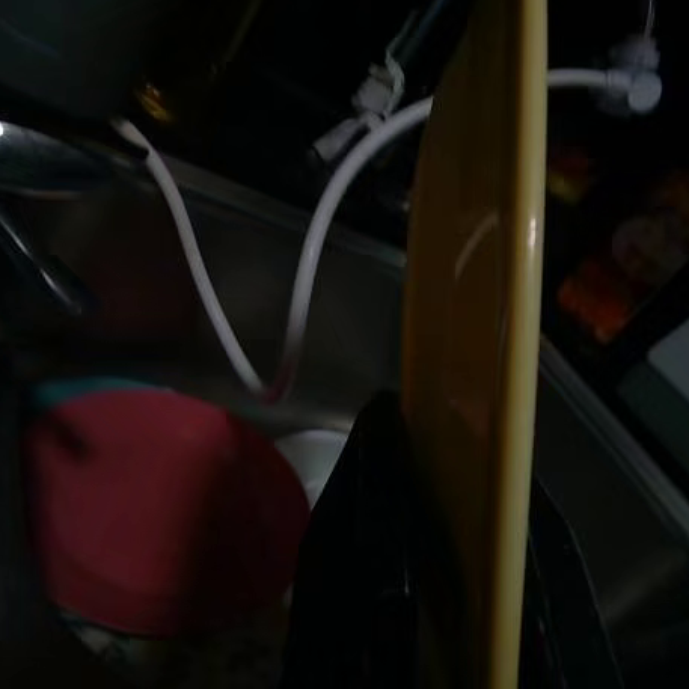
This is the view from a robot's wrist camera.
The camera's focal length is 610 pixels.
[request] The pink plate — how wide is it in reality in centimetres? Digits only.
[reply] 19.1
